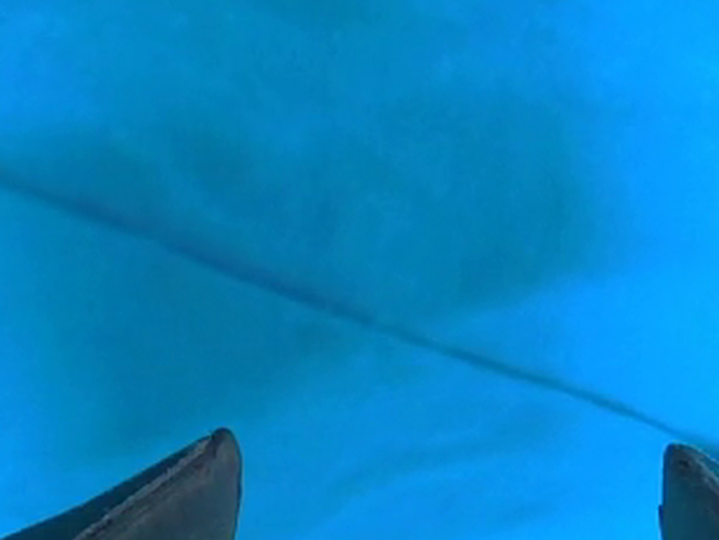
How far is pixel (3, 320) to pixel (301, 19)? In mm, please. About 72 mm.
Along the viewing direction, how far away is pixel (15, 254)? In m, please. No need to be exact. About 0.16 m.
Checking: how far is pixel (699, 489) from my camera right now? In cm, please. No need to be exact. About 12 cm.
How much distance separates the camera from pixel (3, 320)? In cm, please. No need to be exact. About 16 cm.
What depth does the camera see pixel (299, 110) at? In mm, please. About 166 mm.
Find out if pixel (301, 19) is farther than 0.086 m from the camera Yes.
